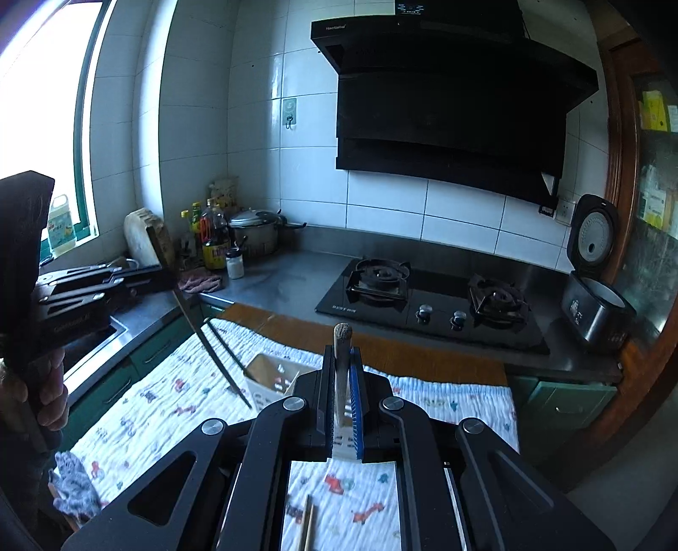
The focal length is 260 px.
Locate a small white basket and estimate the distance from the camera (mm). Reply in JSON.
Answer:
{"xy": [271, 377], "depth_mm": 393}

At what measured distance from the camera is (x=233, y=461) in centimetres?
6.1

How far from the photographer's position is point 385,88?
2.363 feet

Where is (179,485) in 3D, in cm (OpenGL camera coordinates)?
(-4.3, -5.3, -4.5)

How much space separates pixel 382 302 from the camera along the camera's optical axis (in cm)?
82.1

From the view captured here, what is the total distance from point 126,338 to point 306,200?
91.4 centimetres

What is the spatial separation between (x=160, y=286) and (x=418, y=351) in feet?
1.893

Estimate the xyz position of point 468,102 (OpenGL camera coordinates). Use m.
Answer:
(0.449, 0.644, -0.648)

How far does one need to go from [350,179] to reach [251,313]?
2.204 feet

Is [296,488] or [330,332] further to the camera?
[330,332]

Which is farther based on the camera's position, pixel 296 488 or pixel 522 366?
pixel 522 366

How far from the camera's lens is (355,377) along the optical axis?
0.095 m

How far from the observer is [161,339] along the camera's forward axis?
27.55 inches

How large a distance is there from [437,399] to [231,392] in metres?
0.415

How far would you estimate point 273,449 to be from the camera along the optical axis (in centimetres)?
5.7

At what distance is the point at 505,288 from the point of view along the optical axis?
2.667 ft

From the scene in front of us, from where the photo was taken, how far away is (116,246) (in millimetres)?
864

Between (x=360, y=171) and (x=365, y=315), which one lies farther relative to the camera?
(x=360, y=171)
